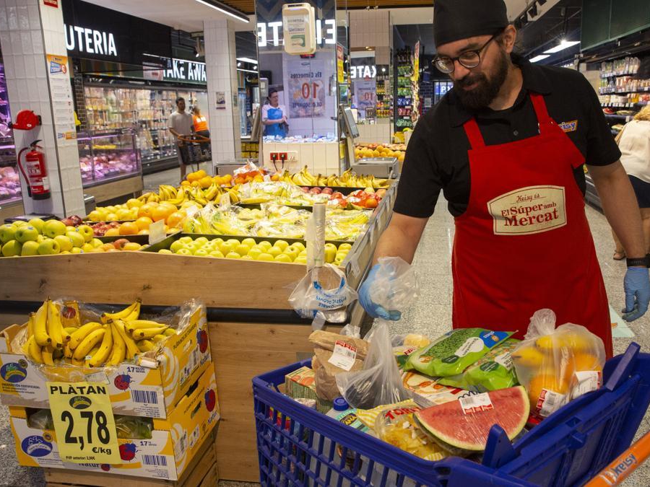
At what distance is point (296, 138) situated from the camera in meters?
6.78

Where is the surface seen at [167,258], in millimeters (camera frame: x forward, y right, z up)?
(2351, -642, -62)

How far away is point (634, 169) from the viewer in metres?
5.32

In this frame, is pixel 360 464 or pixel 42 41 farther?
pixel 42 41

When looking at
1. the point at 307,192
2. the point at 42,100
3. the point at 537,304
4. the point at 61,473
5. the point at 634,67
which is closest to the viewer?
the point at 537,304

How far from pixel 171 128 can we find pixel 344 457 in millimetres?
12304

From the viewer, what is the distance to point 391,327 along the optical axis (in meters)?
4.16

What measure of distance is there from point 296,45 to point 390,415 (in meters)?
5.50

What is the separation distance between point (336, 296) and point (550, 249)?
80 cm

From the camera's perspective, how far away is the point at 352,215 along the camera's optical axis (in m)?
4.05

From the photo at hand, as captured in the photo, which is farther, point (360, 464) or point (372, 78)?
point (372, 78)

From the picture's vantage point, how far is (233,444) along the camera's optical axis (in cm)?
258

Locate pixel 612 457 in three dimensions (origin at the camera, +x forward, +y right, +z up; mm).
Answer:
(1113, 580, -434)

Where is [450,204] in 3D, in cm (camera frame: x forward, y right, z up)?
(181, 41, 13)

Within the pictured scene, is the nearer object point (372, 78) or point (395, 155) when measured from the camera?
point (395, 155)

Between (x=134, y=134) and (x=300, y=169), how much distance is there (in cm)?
497

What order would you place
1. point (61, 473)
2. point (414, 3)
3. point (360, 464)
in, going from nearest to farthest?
point (360, 464) → point (61, 473) → point (414, 3)

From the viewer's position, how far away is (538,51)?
43.7 feet

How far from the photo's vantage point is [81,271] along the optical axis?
8.04 ft

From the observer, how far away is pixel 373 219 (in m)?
3.92

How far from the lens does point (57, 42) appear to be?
18.9 ft

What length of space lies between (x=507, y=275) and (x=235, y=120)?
11.8 m

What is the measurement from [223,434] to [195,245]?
3.07ft
